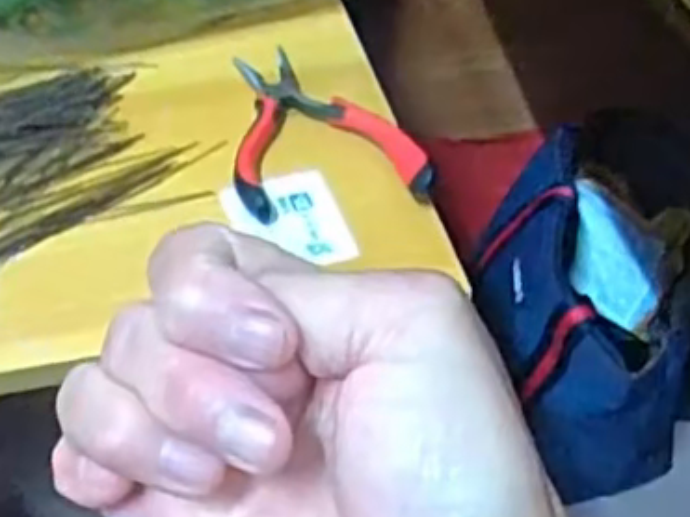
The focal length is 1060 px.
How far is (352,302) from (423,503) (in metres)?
0.040

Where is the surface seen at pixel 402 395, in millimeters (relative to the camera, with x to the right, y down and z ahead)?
(11, 26, 198)

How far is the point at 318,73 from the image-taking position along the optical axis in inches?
22.40

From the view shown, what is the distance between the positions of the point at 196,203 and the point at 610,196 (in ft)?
1.837

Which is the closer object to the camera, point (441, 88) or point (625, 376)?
point (625, 376)

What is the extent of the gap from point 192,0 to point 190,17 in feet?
0.033

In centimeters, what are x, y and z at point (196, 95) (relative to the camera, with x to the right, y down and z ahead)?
(-7.7, -8.5, 54.5)

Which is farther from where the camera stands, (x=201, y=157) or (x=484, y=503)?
(x=201, y=157)

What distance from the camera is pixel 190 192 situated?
0.496 meters

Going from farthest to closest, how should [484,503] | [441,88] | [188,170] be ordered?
1. [441,88]
2. [188,170]
3. [484,503]

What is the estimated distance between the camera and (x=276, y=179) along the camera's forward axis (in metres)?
0.500

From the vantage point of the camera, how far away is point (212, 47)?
0.574 meters

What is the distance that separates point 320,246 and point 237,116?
0.101m

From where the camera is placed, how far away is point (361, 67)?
22.41 inches

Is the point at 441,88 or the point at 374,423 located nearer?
the point at 374,423

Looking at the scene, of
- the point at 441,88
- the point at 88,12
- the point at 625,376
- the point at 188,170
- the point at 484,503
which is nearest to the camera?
the point at 484,503

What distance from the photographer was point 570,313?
800 mm

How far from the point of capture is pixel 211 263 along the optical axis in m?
0.211

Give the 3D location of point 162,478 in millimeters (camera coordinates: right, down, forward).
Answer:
(-37, 44, 210)

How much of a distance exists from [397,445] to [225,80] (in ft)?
1.267

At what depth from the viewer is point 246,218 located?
0.485 metres

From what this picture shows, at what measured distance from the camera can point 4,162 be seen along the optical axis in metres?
0.502
